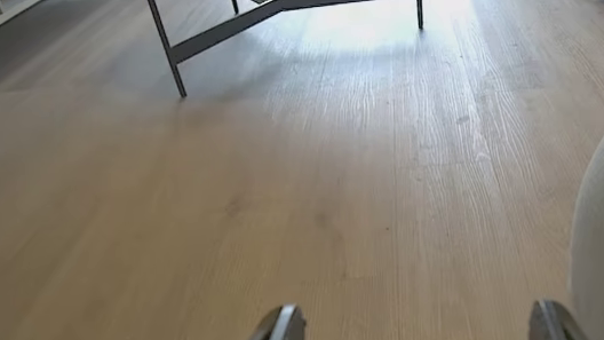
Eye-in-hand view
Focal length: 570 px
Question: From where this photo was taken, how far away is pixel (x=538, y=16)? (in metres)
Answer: 1.537

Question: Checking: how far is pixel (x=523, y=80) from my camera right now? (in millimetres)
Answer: 1223

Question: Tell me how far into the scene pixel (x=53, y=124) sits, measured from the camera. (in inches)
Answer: 59.6

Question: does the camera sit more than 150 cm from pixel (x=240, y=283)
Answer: Nope.

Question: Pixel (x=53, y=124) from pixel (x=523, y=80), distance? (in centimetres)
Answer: 112.7

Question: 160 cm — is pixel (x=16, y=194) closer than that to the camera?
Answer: Yep.

